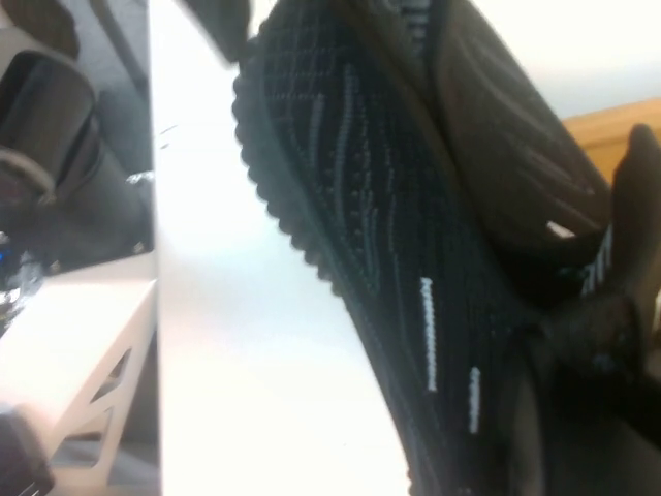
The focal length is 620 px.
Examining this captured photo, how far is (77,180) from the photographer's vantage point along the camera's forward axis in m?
0.43

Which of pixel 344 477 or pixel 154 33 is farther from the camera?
pixel 154 33

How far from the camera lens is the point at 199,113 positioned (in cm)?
59.3

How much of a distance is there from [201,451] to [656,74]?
0.47 metres

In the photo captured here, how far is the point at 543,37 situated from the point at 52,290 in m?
0.48

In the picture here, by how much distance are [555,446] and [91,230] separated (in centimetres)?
44.1

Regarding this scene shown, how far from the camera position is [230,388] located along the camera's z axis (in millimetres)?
450

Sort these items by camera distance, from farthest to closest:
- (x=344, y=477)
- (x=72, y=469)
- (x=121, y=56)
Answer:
(x=121, y=56), (x=72, y=469), (x=344, y=477)

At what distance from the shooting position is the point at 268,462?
1.372ft

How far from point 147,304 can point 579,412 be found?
1.528 feet

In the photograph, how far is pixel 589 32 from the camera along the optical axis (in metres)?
0.55

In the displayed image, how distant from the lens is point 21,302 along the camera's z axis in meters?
0.53

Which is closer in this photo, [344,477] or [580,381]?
[580,381]

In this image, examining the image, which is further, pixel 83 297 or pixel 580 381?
pixel 83 297

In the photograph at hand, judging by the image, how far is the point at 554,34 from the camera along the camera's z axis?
558mm

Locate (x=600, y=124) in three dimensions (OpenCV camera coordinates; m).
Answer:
(0.166, -0.078, 0.374)

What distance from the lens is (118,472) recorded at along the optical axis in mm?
615

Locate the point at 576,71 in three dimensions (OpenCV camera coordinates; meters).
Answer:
(0.217, -0.156, 0.532)

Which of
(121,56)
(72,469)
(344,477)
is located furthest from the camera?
(121,56)

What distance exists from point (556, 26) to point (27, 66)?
43.9cm

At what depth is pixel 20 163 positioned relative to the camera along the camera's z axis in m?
0.40

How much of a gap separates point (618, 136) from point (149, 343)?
0.40 metres

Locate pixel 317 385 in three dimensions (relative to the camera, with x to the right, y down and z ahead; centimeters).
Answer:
(-0.3, 9.2, 43.7)
